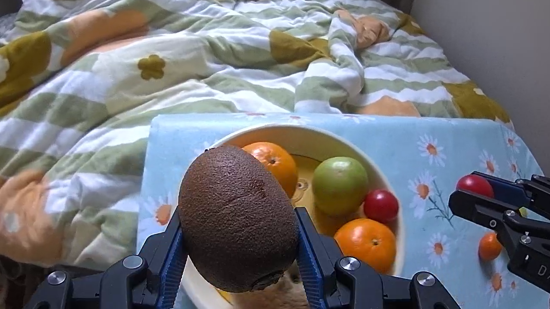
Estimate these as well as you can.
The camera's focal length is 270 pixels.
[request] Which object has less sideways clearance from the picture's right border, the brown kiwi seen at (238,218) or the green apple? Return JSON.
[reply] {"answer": "the green apple"}
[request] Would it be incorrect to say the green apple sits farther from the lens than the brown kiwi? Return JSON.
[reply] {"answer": "no"}
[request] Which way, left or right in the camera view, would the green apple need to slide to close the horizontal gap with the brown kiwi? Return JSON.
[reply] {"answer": "left"}
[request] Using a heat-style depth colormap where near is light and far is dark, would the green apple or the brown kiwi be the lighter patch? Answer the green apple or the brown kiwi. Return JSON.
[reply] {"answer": "the brown kiwi"}
